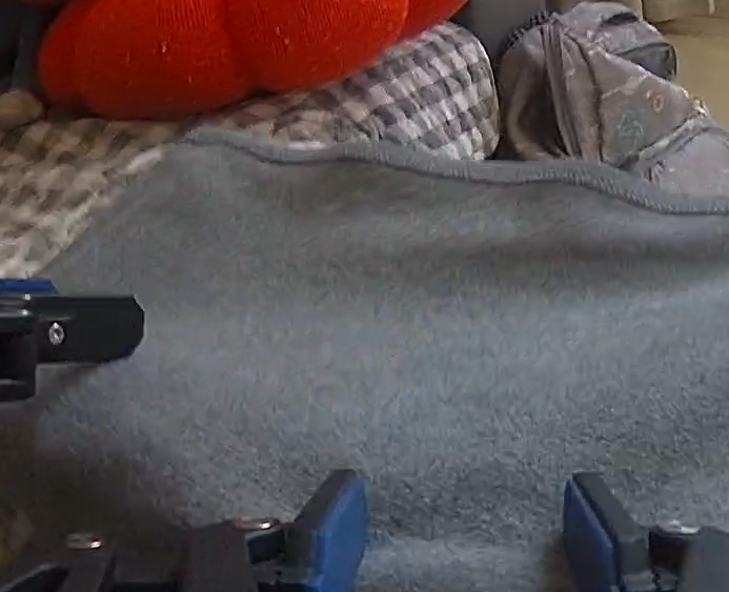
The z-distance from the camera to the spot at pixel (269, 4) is 0.465 metres.
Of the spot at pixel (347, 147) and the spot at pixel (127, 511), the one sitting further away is the spot at pixel (347, 147).
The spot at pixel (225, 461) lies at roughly 0.171 metres from the camera.
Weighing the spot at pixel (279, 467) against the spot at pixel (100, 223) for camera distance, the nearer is the spot at pixel (279, 467).
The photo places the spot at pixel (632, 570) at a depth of 0.093 metres.
